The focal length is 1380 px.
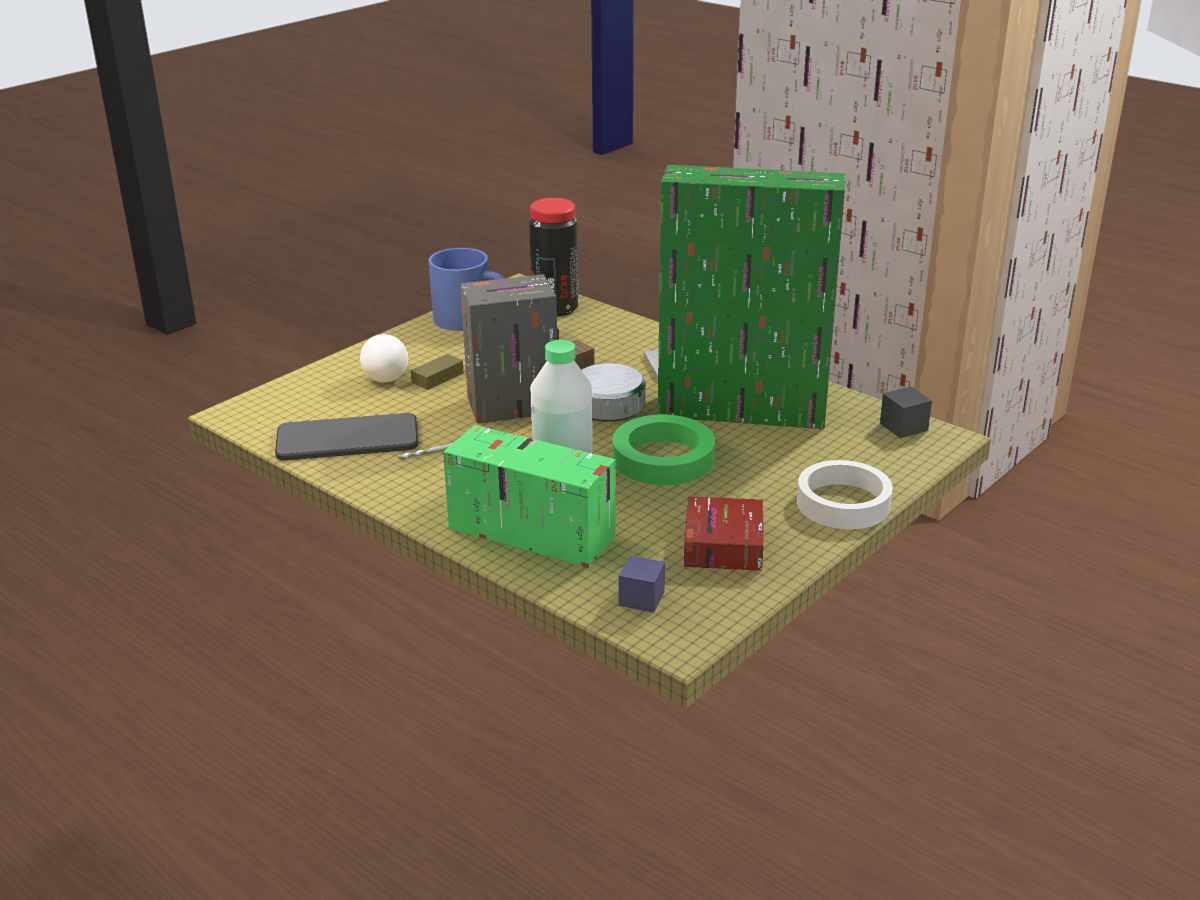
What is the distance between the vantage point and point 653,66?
573.5 cm

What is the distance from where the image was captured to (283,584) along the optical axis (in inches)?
101.45

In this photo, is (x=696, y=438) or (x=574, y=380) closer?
(x=574, y=380)

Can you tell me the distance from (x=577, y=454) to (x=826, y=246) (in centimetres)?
35.4

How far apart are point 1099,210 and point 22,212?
3198mm

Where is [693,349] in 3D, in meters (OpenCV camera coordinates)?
(0.103, -0.111, 1.517)

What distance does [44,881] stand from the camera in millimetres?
1959

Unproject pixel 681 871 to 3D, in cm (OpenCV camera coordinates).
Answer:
(11.6, 60.2, 196.5)

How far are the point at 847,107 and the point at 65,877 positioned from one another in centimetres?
190.3

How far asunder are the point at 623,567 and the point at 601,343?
0.539 metres

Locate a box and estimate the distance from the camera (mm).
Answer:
[505,343], 1516 mm

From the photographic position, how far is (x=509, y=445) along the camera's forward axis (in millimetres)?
1335

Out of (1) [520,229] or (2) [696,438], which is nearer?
(2) [696,438]

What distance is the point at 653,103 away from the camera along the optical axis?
17.292ft

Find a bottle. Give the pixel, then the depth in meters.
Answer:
(562, 400), 1.381 meters

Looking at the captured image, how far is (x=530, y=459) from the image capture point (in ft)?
4.303

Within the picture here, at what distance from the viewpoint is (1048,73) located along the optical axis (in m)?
2.396

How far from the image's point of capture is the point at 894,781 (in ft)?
6.946

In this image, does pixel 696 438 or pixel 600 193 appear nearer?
pixel 696 438
